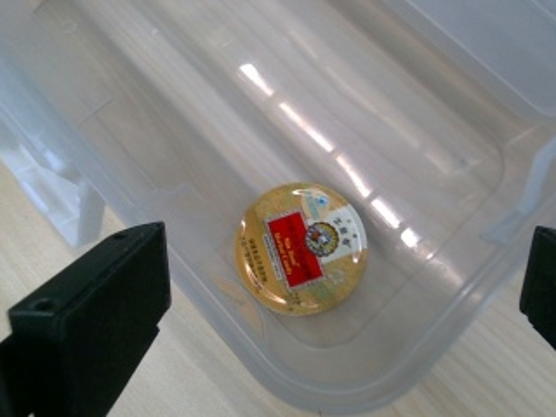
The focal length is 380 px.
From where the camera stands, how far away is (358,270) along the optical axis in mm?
193

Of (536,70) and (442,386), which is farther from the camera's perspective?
(536,70)

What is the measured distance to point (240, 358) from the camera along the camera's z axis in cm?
21.0

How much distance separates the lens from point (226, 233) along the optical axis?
0.745 ft

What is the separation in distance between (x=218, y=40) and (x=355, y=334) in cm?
20.9

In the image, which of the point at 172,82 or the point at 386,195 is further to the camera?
the point at 172,82

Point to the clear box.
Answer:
(463,157)

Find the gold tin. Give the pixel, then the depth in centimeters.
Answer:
(303, 249), 19.6 centimeters

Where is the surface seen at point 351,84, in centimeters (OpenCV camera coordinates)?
(4.9, -8.2, 24.6)

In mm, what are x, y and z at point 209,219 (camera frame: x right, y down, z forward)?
(-40, 7, 230)

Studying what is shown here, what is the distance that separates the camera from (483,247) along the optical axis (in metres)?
0.22

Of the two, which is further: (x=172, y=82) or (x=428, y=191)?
(x=172, y=82)

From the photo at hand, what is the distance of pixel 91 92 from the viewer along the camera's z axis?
0.26 metres

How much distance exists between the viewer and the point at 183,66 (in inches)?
10.09

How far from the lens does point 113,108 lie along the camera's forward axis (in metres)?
0.25

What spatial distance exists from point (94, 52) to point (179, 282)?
0.17m

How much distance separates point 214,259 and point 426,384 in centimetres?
13.8

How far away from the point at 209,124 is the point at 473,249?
0.18 meters

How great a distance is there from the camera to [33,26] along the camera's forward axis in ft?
0.89
